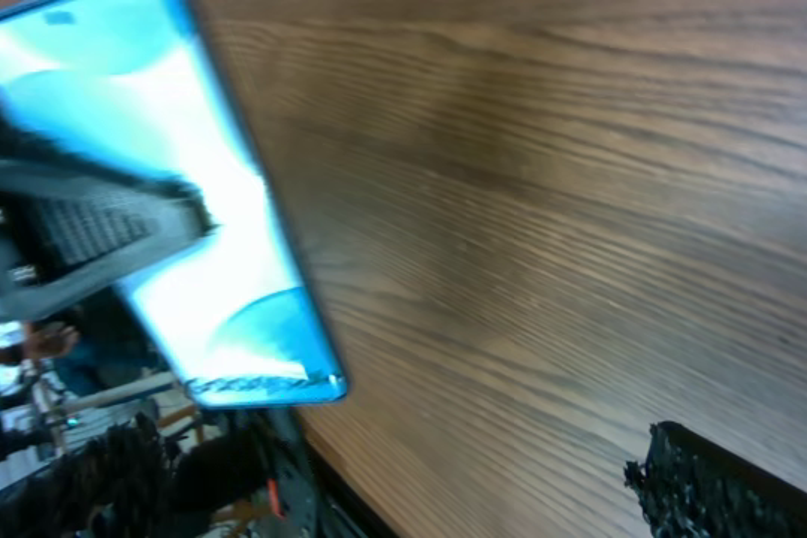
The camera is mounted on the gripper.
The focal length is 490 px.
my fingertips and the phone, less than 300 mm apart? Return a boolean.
True

